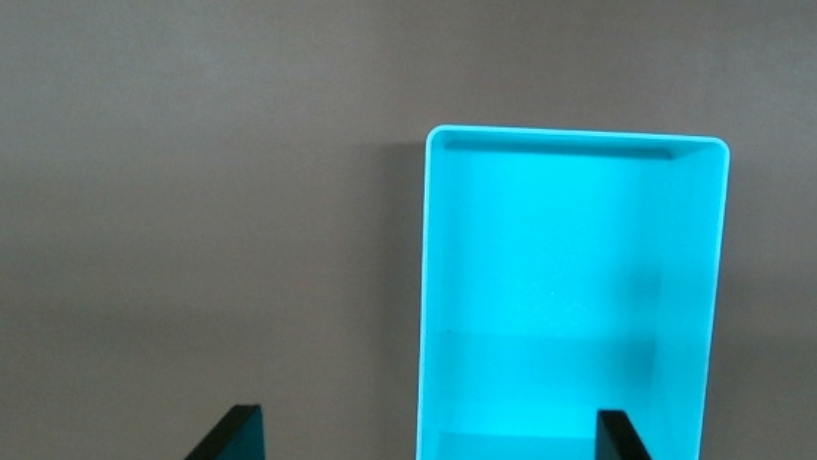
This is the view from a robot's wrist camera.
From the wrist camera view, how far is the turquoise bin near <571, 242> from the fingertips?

about 0.411 m

